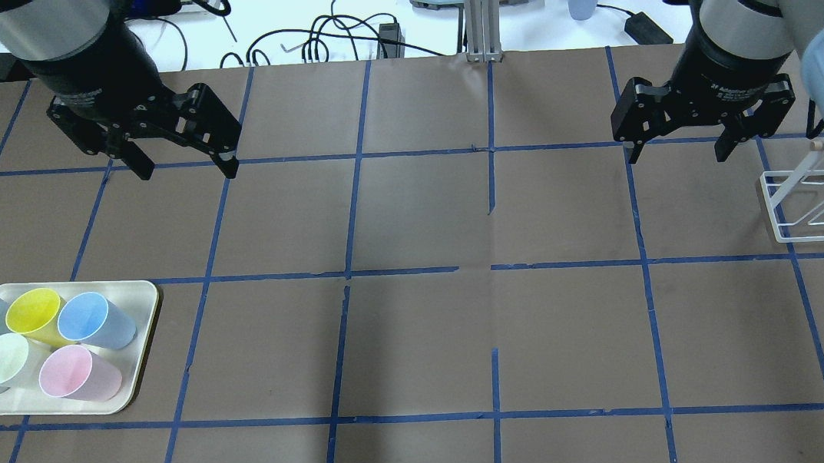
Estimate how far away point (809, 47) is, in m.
0.27
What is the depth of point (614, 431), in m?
0.77
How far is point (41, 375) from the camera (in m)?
0.77
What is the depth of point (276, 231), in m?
0.94
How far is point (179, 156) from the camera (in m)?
1.02
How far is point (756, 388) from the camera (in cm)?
77.9
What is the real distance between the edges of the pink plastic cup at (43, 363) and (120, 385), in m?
0.10
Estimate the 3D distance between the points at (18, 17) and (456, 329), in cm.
61.2
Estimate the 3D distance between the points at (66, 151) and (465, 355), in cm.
88.8
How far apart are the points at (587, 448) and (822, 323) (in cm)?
41.3
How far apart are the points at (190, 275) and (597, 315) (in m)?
0.68
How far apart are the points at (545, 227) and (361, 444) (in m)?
0.45
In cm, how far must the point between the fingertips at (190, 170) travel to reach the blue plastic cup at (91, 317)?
46.0
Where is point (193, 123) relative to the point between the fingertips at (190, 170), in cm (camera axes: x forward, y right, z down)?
-6.0, 3.5, -3.0
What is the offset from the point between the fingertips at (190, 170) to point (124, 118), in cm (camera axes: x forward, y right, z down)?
-8.2, -1.2, -2.8
